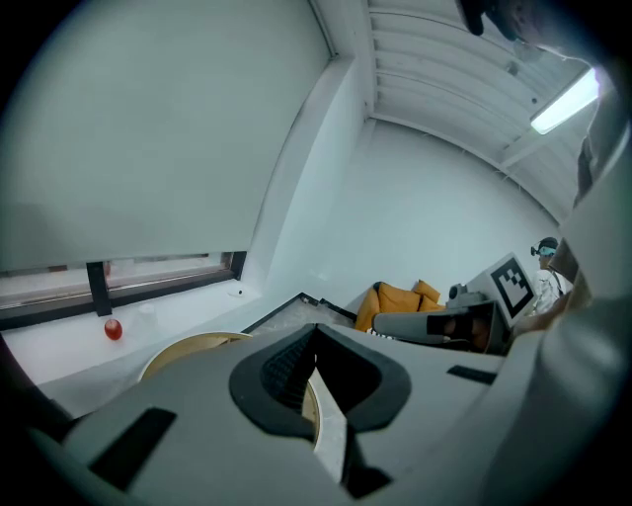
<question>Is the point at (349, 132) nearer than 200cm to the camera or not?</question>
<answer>yes</answer>
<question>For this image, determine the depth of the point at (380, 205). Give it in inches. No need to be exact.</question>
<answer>67in</answer>
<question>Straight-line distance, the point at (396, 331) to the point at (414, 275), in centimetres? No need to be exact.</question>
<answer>191cm</answer>
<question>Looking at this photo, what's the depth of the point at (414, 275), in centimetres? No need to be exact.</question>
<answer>166cm</answer>
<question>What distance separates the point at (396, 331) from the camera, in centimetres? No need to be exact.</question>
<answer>13cm</answer>
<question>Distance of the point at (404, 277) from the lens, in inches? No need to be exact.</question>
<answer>67in</answer>
